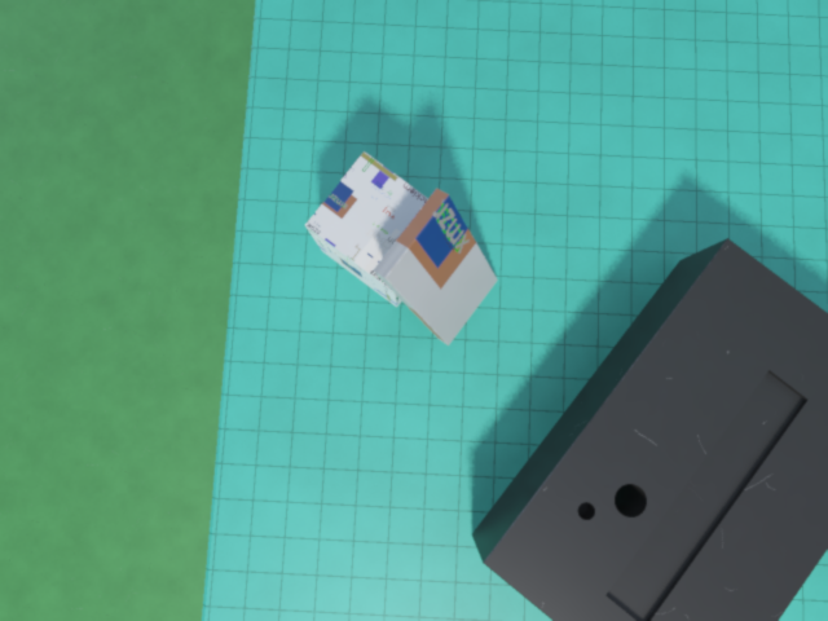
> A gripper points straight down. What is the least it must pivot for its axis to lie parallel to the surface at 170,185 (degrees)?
90 degrees
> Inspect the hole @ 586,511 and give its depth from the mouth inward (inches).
0.4 inches
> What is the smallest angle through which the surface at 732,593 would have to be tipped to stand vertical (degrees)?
90 degrees
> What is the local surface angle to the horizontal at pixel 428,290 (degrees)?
63 degrees
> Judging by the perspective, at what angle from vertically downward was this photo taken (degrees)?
7 degrees
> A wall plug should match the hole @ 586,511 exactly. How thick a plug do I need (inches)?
0.3 inches
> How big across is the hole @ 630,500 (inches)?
0.6 inches
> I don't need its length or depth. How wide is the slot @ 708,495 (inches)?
0.9 inches
